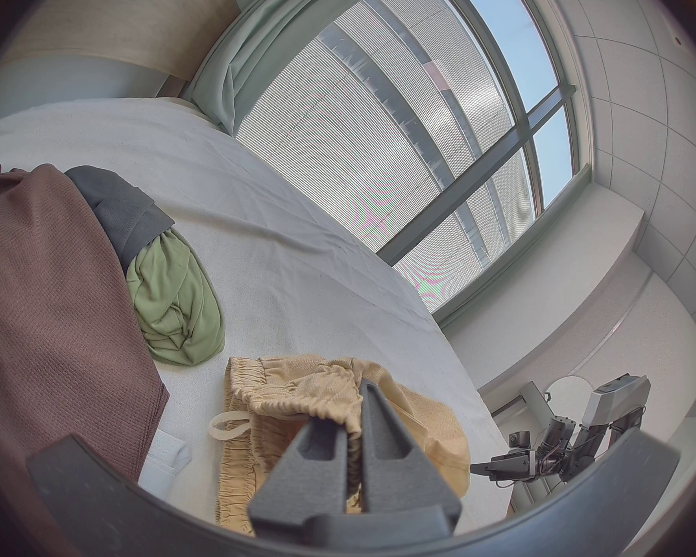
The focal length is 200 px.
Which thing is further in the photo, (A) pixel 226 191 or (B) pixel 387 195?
(B) pixel 387 195

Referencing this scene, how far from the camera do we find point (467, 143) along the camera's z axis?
1.164m

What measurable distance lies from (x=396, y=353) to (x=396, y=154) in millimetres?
1142

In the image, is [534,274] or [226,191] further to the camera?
[534,274]

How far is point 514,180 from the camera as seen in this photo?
1350 mm

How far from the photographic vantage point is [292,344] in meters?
0.277

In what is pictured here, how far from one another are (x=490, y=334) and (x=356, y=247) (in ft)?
5.464

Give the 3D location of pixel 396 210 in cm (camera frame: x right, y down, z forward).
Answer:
(34.6, -48.6, 138.3)

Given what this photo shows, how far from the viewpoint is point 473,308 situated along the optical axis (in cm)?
191.6

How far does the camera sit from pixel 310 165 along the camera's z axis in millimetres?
1025

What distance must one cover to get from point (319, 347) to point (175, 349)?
21.0 cm

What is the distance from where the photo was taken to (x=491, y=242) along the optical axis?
169.9 centimetres

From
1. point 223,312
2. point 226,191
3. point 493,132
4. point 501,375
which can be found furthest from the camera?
point 501,375

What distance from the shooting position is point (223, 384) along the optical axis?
0.167 meters

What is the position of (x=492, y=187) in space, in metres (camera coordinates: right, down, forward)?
(1.167, -0.727, 1.344)

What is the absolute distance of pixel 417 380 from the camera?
0.487 meters

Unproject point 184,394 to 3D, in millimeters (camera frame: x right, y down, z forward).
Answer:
(-141, 101, 132)

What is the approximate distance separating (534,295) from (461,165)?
56.39 inches

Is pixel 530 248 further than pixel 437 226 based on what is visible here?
Yes

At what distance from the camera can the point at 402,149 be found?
1.098 metres

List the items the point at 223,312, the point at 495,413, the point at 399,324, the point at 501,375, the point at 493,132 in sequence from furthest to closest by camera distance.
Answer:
the point at 495,413 > the point at 501,375 > the point at 493,132 > the point at 399,324 > the point at 223,312

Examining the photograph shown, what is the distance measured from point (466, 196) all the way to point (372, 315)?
1.293 metres

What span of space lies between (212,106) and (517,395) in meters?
3.420
